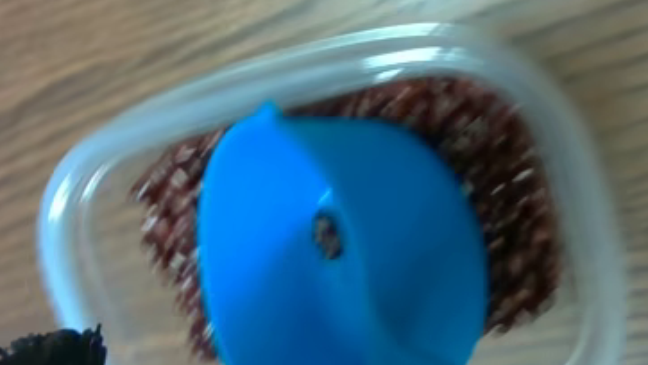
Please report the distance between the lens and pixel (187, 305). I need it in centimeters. 21.6 cm
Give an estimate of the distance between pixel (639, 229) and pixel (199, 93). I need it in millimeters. 176 mm
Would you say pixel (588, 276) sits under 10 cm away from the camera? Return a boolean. false
